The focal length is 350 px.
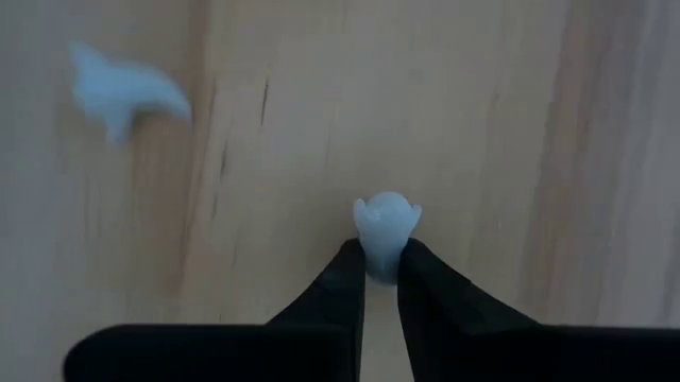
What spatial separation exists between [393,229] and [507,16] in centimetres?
7.8

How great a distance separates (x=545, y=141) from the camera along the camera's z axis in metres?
0.112

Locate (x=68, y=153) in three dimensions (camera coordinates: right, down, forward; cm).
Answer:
(-8.6, -1.2, 10.7)

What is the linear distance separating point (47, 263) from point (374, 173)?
0.107 metres

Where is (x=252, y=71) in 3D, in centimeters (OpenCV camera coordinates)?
(-2.8, -3.8, 10.8)

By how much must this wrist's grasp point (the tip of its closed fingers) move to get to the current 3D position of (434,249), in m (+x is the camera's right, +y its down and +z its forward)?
(0.019, 0.000, 0.003)

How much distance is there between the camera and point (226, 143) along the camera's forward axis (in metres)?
0.109

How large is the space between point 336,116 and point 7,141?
102 millimetres

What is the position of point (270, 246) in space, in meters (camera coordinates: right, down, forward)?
(-0.023, 0.017, 0.110)

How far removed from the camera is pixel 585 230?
4.46 inches

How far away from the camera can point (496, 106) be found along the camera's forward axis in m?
0.111

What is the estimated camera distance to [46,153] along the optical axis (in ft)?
0.351

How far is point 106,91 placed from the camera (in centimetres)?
10.0

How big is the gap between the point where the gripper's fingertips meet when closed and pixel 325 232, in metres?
0.017

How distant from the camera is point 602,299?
0.114 metres

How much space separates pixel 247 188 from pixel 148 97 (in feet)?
0.131

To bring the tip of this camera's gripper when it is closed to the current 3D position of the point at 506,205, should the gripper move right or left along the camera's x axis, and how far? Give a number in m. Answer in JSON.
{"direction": "right", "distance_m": 0.043}

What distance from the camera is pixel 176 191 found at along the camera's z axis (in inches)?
4.28

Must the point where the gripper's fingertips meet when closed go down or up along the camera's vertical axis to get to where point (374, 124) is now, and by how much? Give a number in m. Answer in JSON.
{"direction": "up", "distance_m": 0.040}

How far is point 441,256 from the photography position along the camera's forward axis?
11.2 centimetres

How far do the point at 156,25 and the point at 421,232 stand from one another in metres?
0.106

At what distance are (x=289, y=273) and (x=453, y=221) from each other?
0.181 ft
